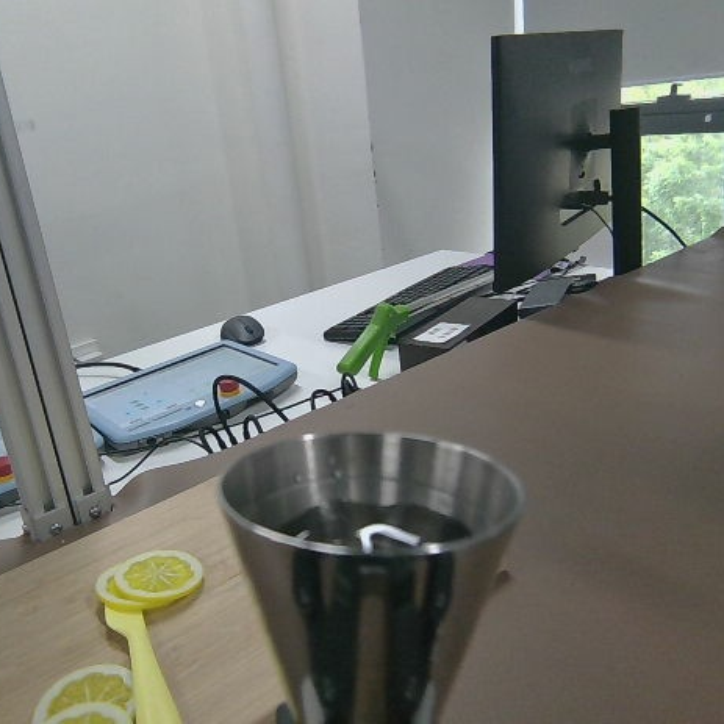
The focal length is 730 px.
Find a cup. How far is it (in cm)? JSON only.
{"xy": [369, 537], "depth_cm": 14.1}
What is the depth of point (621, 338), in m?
0.84
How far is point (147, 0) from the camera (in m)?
2.56
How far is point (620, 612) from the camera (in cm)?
43.0
